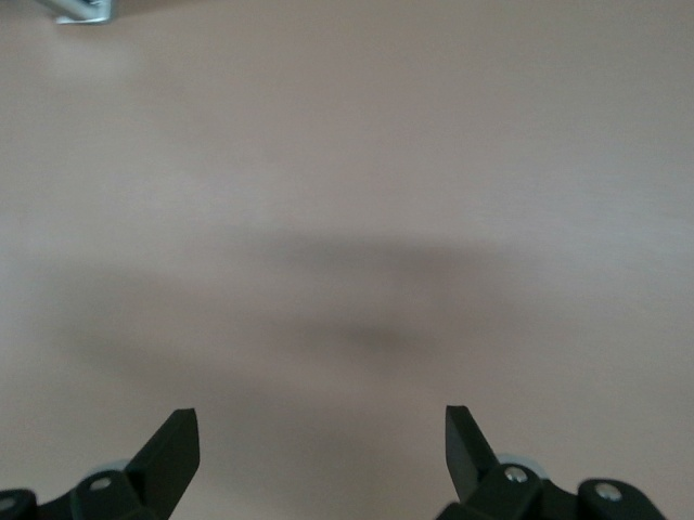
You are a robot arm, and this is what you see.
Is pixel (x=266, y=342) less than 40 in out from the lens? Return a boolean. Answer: True
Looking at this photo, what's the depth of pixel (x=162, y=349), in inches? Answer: ~20.2 in
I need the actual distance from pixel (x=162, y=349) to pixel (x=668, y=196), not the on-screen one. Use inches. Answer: ~21.3 in
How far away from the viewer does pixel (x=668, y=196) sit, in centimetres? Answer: ~32.8 cm
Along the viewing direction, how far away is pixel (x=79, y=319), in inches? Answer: ~22.1 in
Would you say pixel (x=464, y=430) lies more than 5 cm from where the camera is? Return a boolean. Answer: True
